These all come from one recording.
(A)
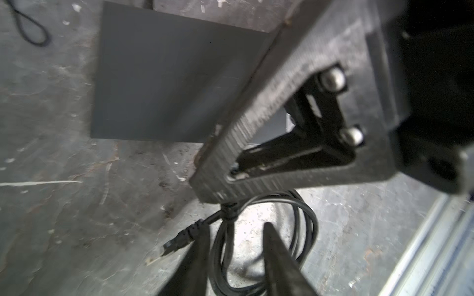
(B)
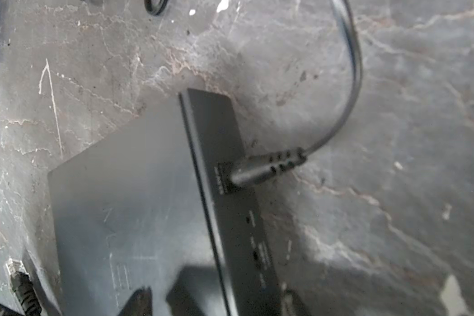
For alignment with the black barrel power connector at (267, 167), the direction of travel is right.
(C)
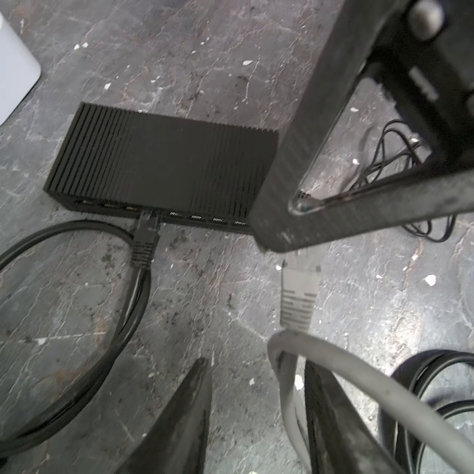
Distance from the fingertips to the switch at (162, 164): 13 cm.
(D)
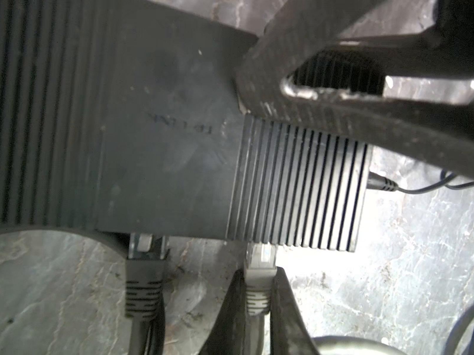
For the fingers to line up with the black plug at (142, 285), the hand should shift 4 cm to the left.
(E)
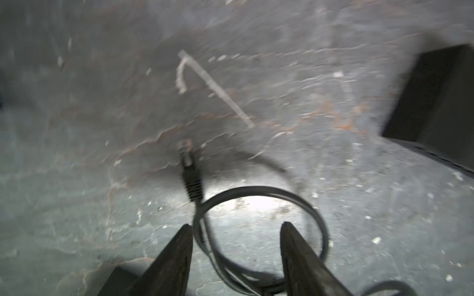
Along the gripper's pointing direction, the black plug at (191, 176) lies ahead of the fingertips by 4 cm.
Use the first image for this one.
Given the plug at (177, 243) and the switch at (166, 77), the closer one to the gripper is the plug.
